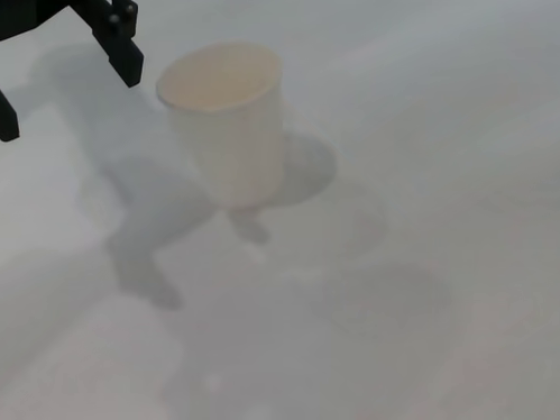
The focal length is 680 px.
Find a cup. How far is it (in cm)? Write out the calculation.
Position in the image: (221, 94)
Edges: (218, 44), (223, 206)
Span in pixels = √((223 − 218)² + (206 − 44)²) = 162 px
Physical span ≈ 9.9 cm
Distance = focal length × physical span ÷ span in pixels = 680 × 9.9 ÷ 162 = 41.6 cm
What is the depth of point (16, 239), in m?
0.43
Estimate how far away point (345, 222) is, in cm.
38.3
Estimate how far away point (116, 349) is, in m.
0.35
